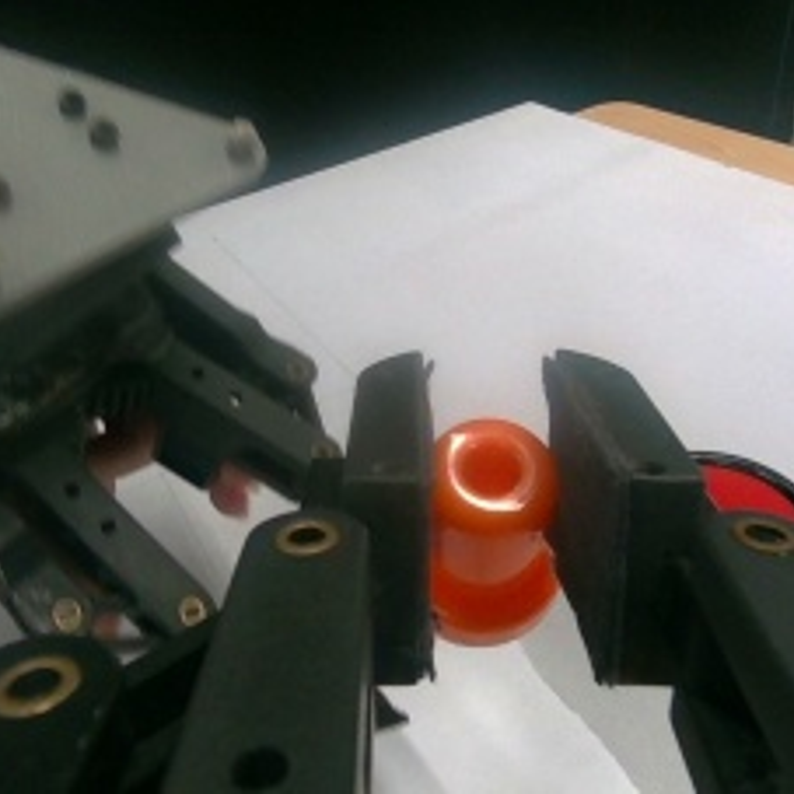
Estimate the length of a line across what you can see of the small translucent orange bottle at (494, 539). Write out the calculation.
Physical span ≈ 3.0 cm
Edges: (494, 421), (494, 641)
Span in pixels = 641 − 421 = 220 px
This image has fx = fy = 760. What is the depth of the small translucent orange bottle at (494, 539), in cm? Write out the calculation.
Depth = focal length × physical span ÷ span in pixels = 760 × 3.0 ÷ 220 = 10.4 cm
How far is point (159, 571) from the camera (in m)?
0.147
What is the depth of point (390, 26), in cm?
85.6
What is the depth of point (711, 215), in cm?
43.1
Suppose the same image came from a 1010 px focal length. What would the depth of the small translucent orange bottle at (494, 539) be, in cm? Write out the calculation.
Depth = focal length × physical span ÷ span in pixels = 1010 × 3.0 ÷ 220 = 13.8 cm
